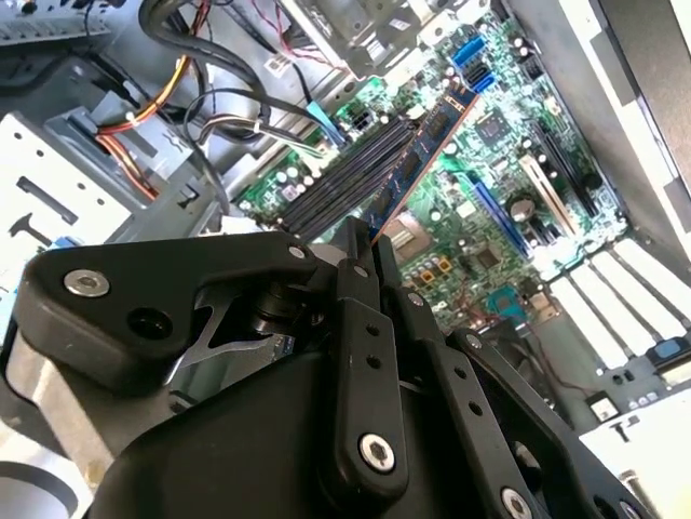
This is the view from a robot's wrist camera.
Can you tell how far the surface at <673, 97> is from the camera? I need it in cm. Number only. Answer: 16.6
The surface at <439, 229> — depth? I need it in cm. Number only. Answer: 37.0
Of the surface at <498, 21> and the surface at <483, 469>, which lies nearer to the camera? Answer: surface at <483, 469>
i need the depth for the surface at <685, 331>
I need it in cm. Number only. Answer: 28.8
